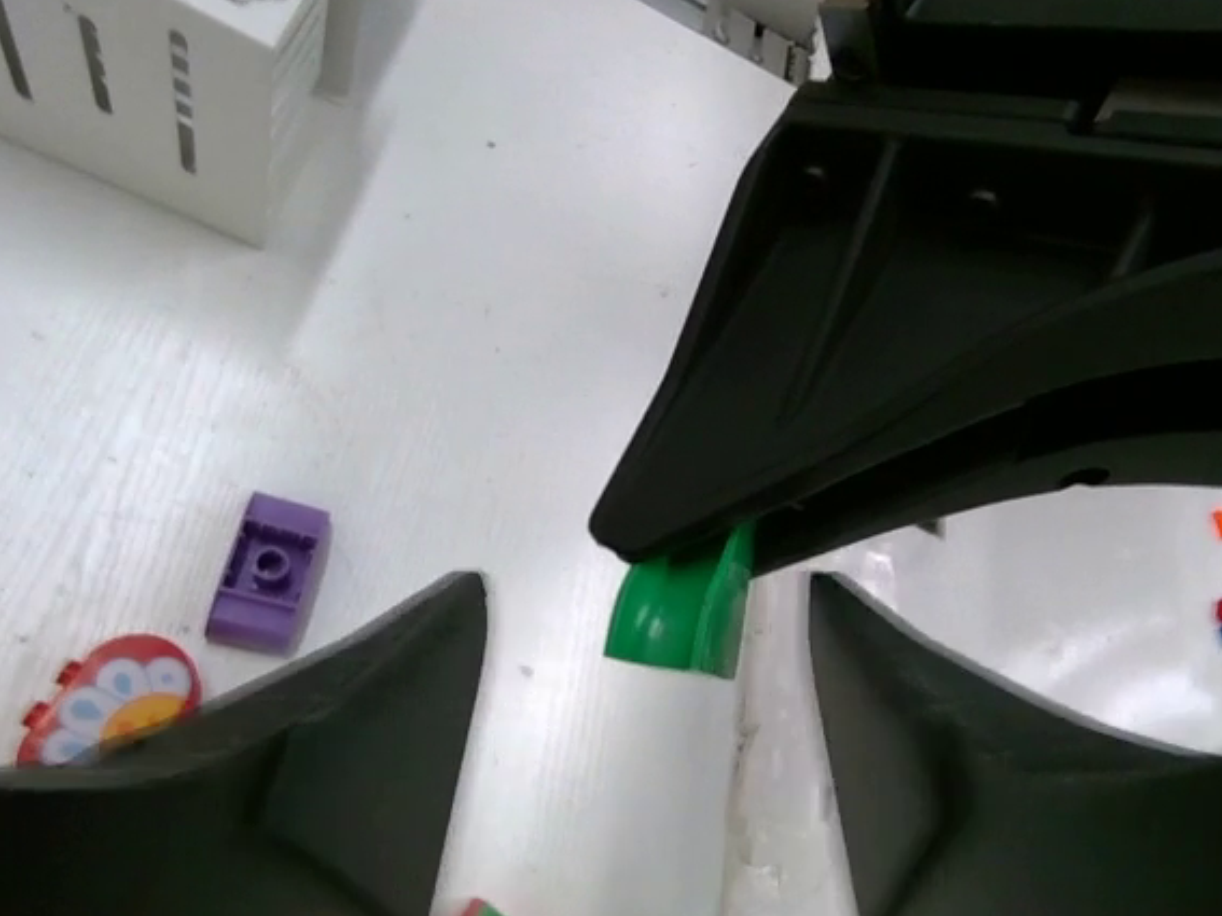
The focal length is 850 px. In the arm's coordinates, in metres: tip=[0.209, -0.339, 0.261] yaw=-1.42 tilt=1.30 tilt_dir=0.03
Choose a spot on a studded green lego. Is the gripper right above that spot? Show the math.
Studded green lego: pixel (679, 604)
Spot straight below the gripper: (641, 588)
Error right in the image ~ -0.001 m
Error up in the image ~ -0.008 m
Image right, in the arm's axes = (cos(yaw), sin(yaw)) = (cos(-1.42), sin(-1.42)) = (0.150, -0.989)
Image up, in the arm's axes = (-sin(yaw), cos(yaw)) = (0.989, 0.150)
Move = error right * image right + error up * image up = -0.001 * (0.150, -0.989) + (-0.008) * (0.989, 0.150) = (-0.008, 0.000) m
New position = tip + move = (0.209, -0.339) + (-0.008, 0.000) = (0.201, -0.339) m
Length of the move = sqrt((-0.008)**2 + 0.000**2) = 0.008 m
Lined up (within 0.02 m)? 0.008 < 0.02, so yes
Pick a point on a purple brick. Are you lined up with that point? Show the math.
Purple brick: pixel (272, 572)
Spot straight below the gripper: (641, 588)
Error right in the image ~ -0.066 m
Error up in the image ~ 0.058 m
Image right, in the arm's axes = (cos(yaw), sin(yaw)) = (cos(-1.42), sin(-1.42)) = (0.150, -0.989)
Image up, in the arm's axes = (-sin(yaw), cos(yaw)) = (0.989, 0.150)
Move = error right * image right + error up * image up = -0.066 * (0.150, -0.989) + 0.058 * (0.989, 0.150) = (0.047, 0.074) m
New position = tip + move = (0.209, -0.339) + (0.047, 0.074) = (0.256, -0.265) m
Length of the move = sqrt(0.047**2 + 0.074**2) = 0.088 m
Lined up (within 0.02 m)? 0.088 >= 0.02, so no
